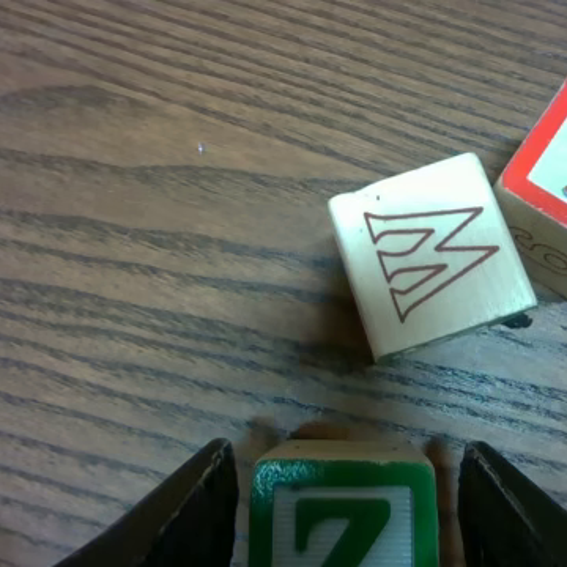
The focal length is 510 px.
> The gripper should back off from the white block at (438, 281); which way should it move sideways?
left
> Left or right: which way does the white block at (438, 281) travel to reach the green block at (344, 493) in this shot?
left
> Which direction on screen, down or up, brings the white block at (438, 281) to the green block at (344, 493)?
down
